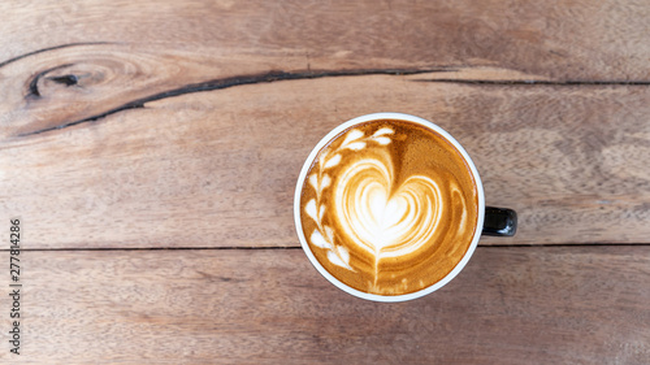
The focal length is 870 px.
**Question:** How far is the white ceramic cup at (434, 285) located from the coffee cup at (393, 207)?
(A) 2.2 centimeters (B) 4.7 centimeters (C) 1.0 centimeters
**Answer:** B

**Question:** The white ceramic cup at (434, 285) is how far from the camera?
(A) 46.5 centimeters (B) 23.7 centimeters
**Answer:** A

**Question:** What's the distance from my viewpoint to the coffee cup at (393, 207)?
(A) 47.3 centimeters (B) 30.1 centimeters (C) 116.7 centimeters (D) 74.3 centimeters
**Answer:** A

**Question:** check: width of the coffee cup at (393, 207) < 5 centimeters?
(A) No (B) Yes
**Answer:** A

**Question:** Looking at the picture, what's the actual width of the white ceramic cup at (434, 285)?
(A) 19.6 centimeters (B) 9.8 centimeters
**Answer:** B

